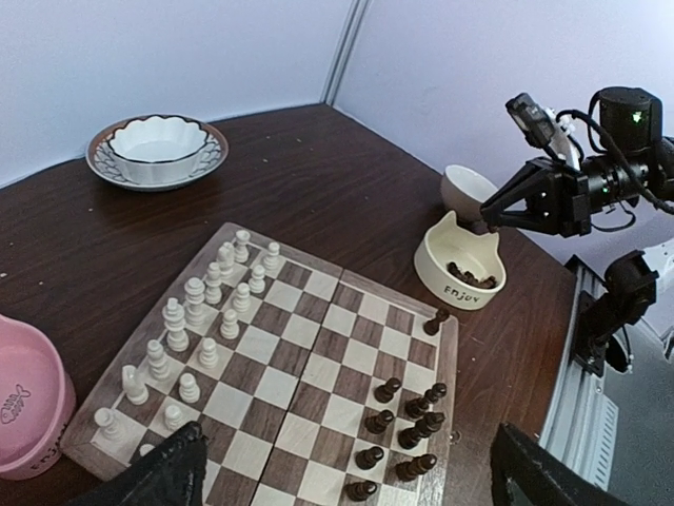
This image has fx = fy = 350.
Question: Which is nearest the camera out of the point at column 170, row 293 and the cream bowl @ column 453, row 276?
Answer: I'd say the point at column 170, row 293.

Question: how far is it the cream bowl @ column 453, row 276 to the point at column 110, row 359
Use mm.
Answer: Best guess: 403 mm.

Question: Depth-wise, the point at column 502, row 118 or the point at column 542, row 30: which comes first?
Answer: The point at column 542, row 30 is nearer the lens.

